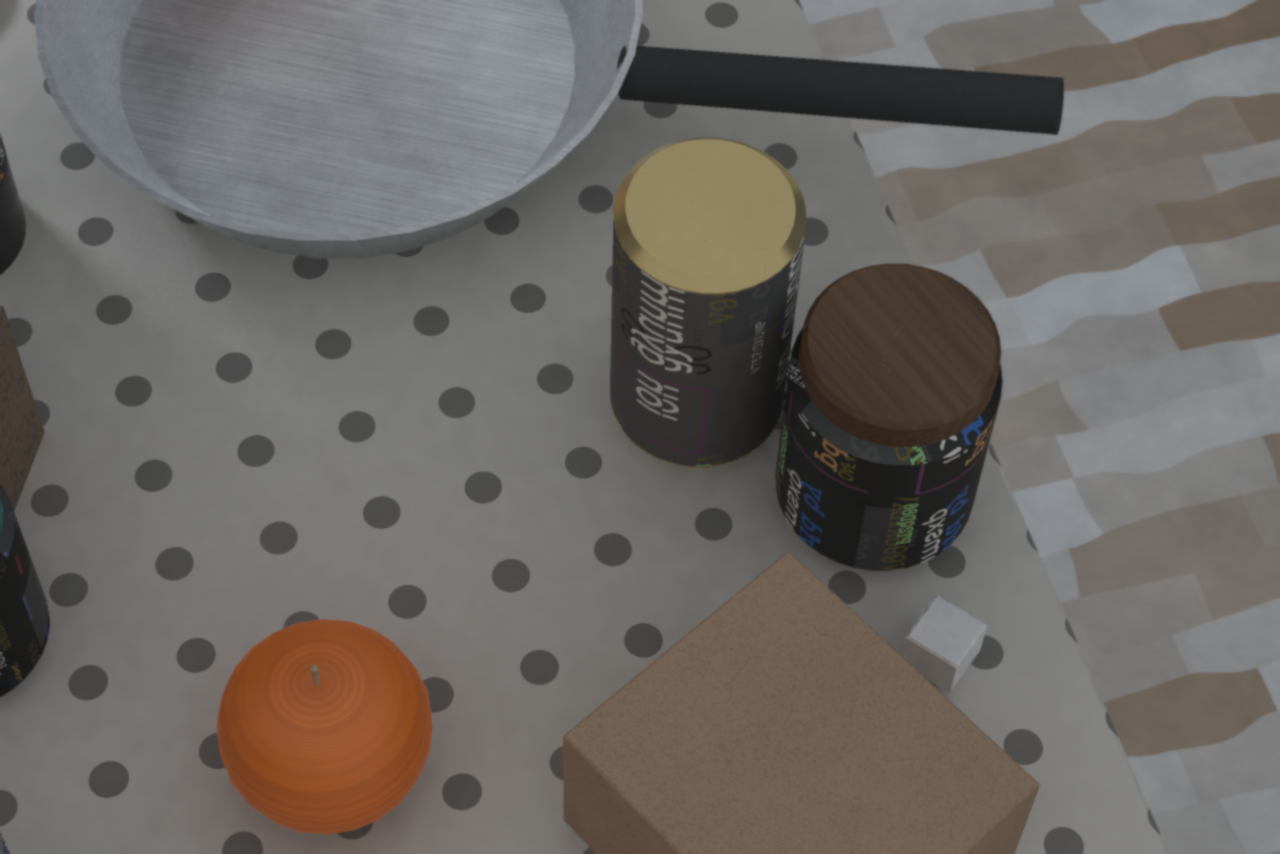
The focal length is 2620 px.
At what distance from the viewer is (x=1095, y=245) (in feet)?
6.529

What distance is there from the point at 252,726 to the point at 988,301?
1.188m

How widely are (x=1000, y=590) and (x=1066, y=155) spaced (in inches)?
44.58

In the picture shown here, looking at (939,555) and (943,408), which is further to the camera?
(939,555)

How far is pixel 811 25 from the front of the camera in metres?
2.099

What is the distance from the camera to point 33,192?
1039mm

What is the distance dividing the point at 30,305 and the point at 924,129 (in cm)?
114.7

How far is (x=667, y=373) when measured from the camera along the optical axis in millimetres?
924

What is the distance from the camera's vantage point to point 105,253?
1.024 meters

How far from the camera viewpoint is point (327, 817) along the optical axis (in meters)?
0.860

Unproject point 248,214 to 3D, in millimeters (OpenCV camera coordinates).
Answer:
(-154, -84, 1031)

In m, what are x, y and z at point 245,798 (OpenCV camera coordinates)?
(-0.131, 0.124, 0.872)

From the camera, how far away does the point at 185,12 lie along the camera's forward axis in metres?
1.084

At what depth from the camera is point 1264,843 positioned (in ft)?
5.694

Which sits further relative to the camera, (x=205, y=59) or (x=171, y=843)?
(x=205, y=59)

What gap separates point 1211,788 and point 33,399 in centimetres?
103.2

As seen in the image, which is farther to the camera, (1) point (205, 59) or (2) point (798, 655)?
(1) point (205, 59)
